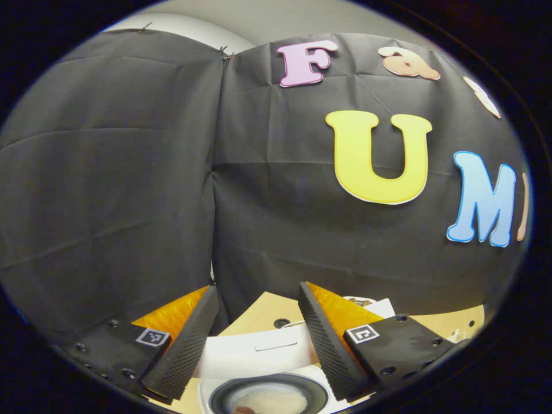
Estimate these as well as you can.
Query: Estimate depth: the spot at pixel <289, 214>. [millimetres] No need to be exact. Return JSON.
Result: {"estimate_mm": 645}
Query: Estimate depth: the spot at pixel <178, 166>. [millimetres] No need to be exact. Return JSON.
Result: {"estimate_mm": 613}
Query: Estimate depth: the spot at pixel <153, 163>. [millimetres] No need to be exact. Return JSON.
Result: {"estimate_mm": 528}
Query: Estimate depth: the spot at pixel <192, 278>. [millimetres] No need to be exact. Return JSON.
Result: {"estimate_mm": 715}
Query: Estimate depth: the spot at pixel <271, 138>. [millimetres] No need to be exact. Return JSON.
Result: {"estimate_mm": 641}
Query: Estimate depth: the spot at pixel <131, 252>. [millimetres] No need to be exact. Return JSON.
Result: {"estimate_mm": 486}
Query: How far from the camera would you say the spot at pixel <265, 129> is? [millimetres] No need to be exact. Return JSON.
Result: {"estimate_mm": 649}
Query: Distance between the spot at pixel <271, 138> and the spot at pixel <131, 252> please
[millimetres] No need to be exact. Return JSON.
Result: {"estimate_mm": 710}
